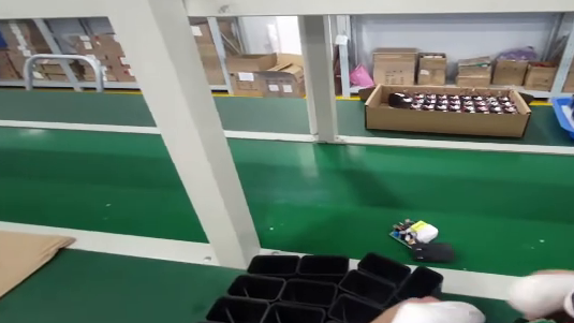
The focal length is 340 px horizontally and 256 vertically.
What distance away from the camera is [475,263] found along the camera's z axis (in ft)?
1.377

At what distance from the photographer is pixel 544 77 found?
2618mm

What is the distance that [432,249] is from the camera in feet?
1.450

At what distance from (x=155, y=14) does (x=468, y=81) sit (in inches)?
121.49

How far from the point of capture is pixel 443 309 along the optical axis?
15.7cm

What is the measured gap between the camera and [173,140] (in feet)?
1.141

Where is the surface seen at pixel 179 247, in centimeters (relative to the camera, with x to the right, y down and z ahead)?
(-14.3, 15.7, 54.3)

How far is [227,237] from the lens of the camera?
43.8cm

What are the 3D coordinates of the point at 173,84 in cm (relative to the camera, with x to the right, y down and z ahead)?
(-9.2, -8.7, 30.1)

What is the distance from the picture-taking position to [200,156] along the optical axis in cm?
35.4

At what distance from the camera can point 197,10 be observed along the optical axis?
0.942ft

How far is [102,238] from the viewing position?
595 millimetres

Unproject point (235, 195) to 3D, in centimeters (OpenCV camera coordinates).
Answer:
(-5.3, 4.8, 41.0)
